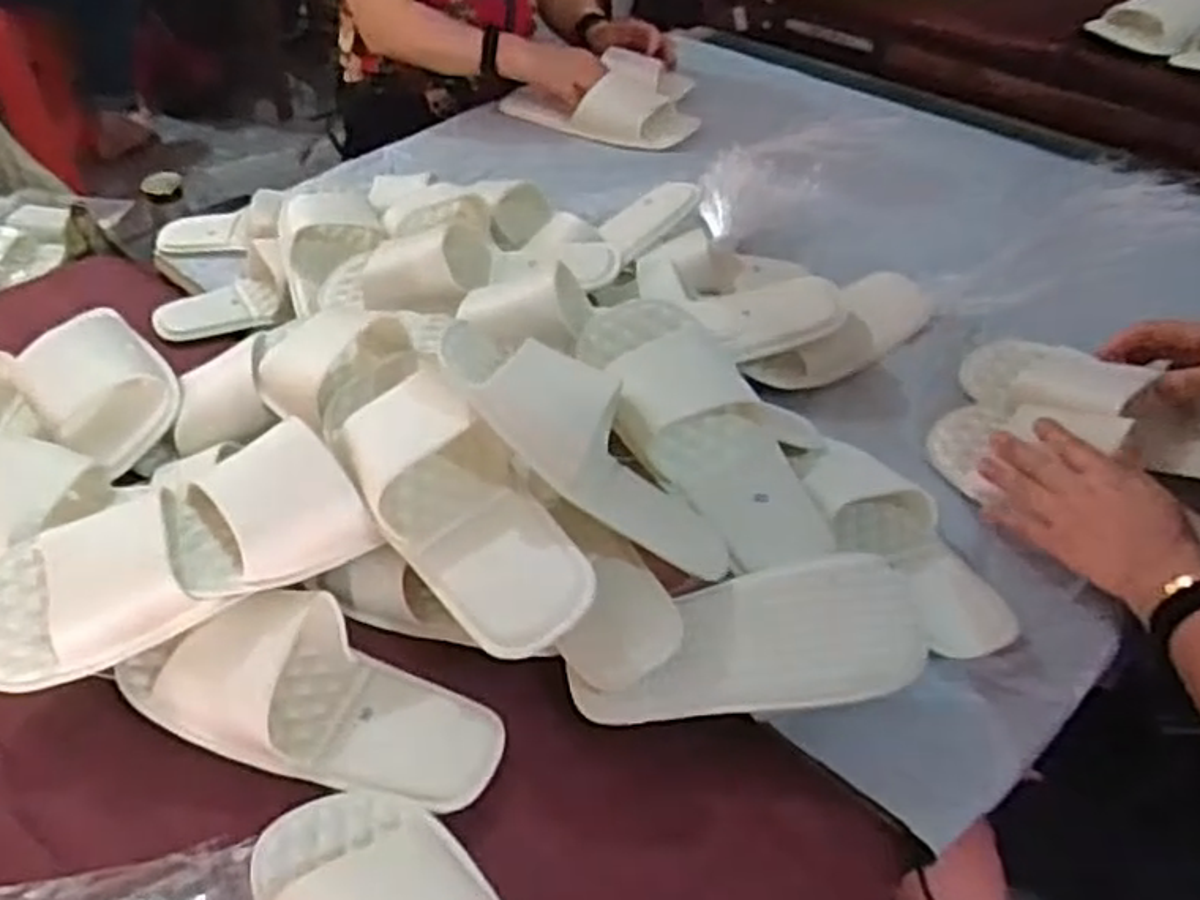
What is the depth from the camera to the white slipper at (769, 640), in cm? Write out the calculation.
Opposite edges: (567, 685), (916, 610)
True size across the line of sight ~ 23.8 cm
Size in the image = sqrt((916 - 567)**2 + (685 - 610)**2) = 357 px
Focal length ~ 1010 px
Distance = focal length * true size / size in the image = 1010 * 23.8 / 357 = 67.3 cm
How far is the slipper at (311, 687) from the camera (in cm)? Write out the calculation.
Opposite edges: (114, 667), (480, 797)
True size across the line of sight ~ 25.4 cm
Size in the image = sqrt((480 - 114)**2 + (797 - 667)**2) = 388 px
Distance = focal length * true size / size in the image = 1010 * 25.4 / 388 = 66.1 cm
